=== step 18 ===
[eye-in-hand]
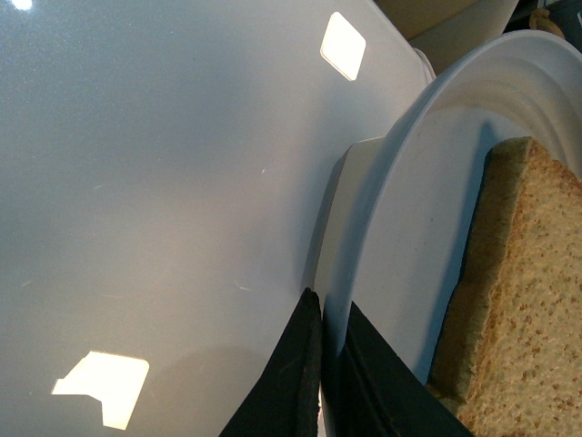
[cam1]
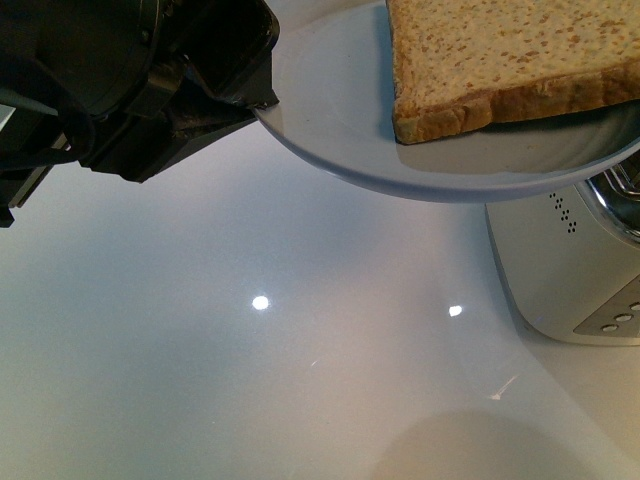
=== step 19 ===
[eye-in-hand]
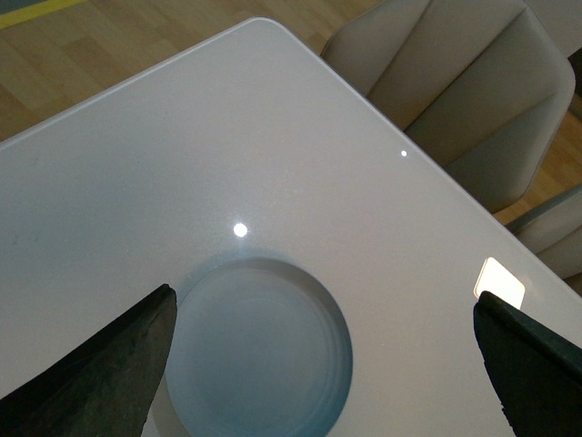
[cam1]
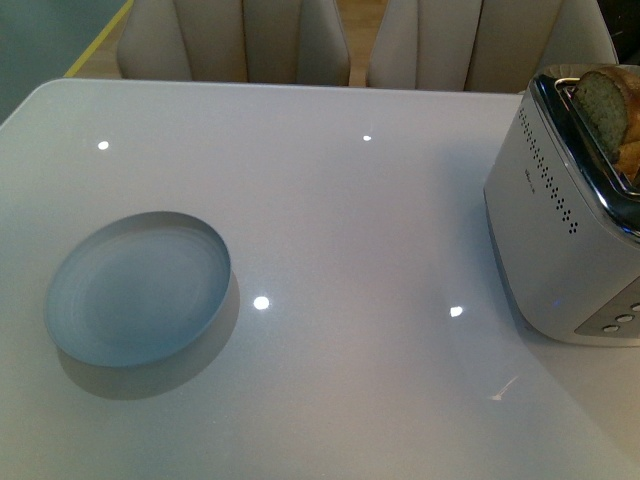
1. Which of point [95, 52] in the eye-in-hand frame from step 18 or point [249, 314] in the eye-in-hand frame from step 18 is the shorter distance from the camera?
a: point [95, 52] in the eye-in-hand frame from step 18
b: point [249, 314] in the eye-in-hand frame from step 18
a
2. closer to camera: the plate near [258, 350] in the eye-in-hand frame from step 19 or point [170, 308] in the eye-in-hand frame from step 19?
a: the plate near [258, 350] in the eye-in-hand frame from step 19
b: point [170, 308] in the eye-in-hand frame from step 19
b
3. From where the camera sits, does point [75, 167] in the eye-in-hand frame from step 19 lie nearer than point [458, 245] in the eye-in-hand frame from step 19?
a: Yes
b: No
a
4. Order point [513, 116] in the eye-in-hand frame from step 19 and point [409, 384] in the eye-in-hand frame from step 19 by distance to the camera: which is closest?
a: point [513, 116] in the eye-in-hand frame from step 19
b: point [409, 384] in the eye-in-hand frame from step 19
b
